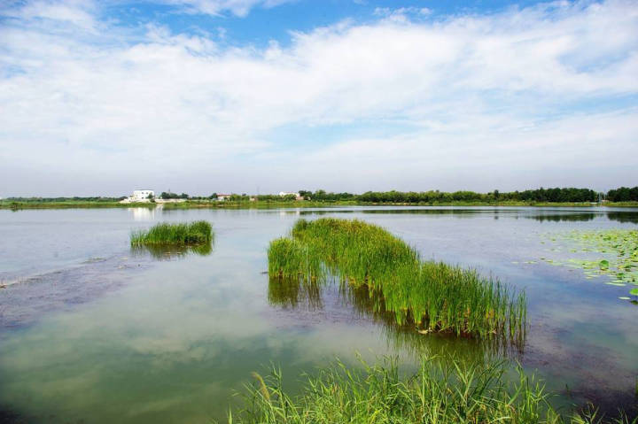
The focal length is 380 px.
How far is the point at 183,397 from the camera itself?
4.46 m

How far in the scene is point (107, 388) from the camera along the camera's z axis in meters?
4.67

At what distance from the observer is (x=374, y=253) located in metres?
10.0

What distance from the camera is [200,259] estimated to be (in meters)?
14.4

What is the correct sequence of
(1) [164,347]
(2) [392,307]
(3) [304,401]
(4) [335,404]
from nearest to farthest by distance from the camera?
(4) [335,404], (3) [304,401], (1) [164,347], (2) [392,307]

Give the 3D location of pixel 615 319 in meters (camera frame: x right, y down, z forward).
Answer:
(5.57, 2.01, 7.18)

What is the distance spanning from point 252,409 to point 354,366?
5.89 ft

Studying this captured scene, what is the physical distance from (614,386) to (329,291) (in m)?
5.90

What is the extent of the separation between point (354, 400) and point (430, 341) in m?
3.24

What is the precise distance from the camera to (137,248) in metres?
17.2

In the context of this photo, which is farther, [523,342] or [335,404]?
[523,342]

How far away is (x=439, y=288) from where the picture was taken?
664 cm

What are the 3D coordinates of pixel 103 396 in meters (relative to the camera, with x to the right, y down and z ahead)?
(-2.54, 2.17, 4.50)

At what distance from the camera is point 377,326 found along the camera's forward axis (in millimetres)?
6867

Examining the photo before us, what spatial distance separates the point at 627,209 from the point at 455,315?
73.0 meters

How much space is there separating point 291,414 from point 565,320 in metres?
6.14

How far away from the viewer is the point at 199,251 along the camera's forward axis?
16.5m

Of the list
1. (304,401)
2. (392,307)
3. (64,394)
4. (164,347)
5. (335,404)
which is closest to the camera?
(335,404)

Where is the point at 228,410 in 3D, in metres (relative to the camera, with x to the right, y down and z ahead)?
(-0.99, 2.17, 4.18)

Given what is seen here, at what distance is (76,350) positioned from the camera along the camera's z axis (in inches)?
229

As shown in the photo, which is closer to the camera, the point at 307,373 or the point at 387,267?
the point at 307,373

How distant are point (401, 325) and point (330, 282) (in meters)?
3.74

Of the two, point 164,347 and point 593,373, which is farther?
point 164,347
